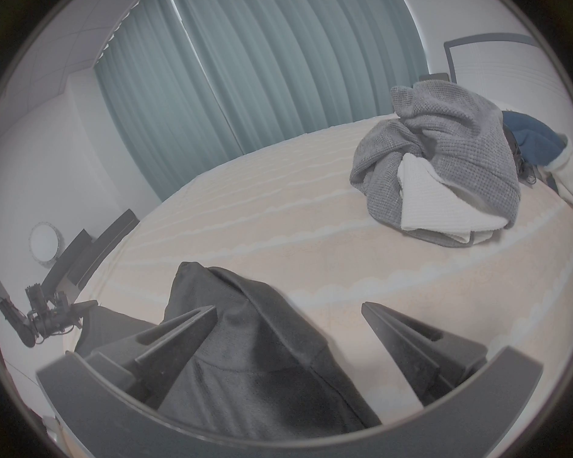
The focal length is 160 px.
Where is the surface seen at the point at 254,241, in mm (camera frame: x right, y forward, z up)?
(-42, 205, -16)

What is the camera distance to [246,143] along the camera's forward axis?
130.9cm

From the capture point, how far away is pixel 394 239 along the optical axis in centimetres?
13.2

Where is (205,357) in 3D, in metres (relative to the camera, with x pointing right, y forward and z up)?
(-0.065, 0.096, -0.103)

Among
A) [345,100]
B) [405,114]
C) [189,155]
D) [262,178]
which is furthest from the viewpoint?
[189,155]

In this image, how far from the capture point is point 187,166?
157.6cm

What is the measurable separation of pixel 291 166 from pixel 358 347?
0.400 meters

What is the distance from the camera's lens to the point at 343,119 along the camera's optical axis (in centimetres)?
103.5

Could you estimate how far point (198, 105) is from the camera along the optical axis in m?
1.108

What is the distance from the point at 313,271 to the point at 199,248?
0.651 ft

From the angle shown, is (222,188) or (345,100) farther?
(345,100)

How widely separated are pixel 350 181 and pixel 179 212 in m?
0.546

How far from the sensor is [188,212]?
0.435 meters

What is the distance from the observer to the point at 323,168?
0.316m

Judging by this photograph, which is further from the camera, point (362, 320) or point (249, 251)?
point (249, 251)

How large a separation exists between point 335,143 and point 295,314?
0.496m

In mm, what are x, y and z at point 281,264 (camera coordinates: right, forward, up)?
(-5, 159, -37)

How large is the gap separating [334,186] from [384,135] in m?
0.106

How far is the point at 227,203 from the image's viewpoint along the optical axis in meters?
0.354

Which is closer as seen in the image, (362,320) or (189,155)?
(362,320)

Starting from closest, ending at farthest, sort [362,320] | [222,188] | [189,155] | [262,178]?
[362,320], [262,178], [222,188], [189,155]

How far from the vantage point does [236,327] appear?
0.106 meters

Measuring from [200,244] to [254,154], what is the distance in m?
0.721
